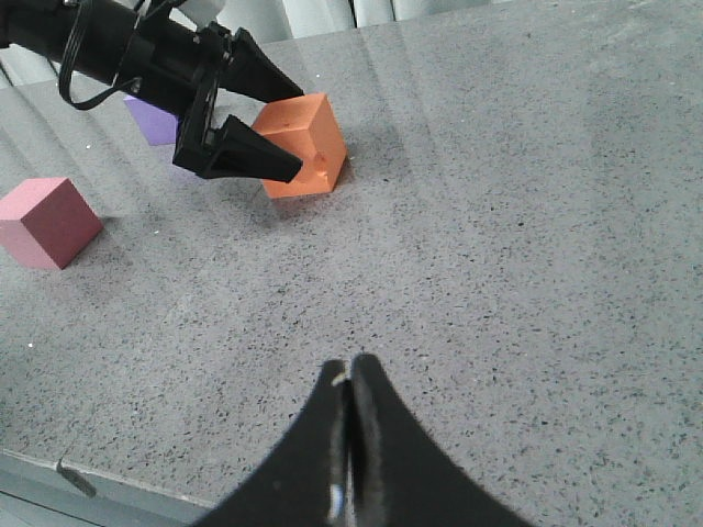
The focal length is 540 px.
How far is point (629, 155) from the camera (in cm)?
37.7
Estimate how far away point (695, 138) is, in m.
0.370
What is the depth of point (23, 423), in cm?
35.0
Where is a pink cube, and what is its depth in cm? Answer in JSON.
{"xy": [47, 220], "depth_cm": 46.7}
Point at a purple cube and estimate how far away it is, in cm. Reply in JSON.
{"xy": [157, 123], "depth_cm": 61.9}
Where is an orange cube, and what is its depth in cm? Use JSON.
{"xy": [301, 125], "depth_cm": 41.7}
